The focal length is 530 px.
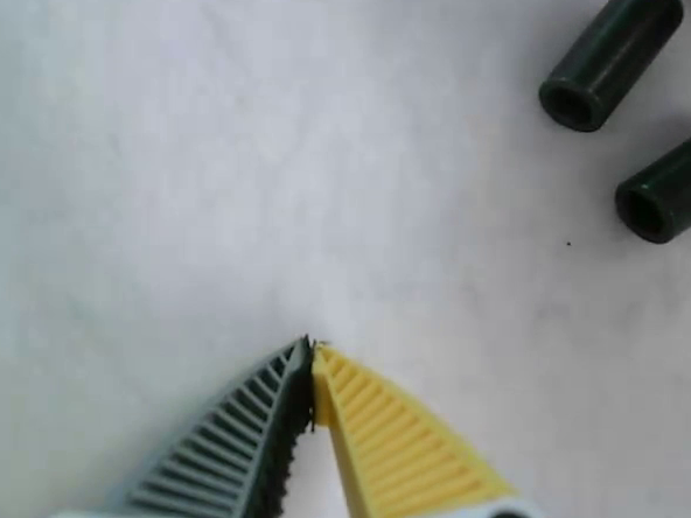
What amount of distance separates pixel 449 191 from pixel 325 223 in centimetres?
3.4

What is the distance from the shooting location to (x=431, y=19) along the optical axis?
0.145m

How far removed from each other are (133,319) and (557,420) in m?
0.112

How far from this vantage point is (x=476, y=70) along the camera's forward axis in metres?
0.144

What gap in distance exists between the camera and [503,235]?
140 mm

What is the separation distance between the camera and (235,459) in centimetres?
8.9

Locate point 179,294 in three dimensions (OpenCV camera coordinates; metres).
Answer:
(-0.043, 0.009, 0.135)

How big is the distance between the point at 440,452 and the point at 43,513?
105mm

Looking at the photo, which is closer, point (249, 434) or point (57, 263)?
point (249, 434)

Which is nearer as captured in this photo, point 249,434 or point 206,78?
point 249,434

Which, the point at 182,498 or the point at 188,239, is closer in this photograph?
the point at 182,498

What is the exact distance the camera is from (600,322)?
136mm

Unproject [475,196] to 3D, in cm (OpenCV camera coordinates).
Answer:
(3.5, -1.7, 14.0)

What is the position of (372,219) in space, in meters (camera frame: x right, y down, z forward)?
(0.007, -0.010, 0.138)

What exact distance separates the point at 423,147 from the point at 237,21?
0.060 meters

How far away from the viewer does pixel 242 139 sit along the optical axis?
13.9 centimetres

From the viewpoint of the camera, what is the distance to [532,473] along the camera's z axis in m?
0.134

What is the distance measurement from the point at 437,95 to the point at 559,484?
0.107 metres

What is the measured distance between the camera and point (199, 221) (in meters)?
0.138

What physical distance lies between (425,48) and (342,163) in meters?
0.039

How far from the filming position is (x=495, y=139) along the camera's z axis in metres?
0.142
